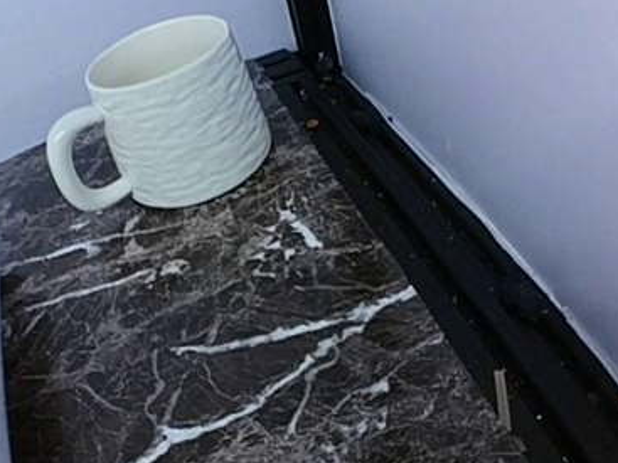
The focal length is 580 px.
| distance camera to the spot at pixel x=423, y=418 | 21.6 cm |
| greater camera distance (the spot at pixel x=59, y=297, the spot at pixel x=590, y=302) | the spot at pixel x=59, y=297 |
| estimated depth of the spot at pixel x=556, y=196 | 25.9 cm |
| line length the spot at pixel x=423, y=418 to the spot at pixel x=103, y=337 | 16.5 cm |
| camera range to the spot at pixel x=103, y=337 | 28.1 cm |
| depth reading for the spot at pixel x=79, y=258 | 33.2 cm |
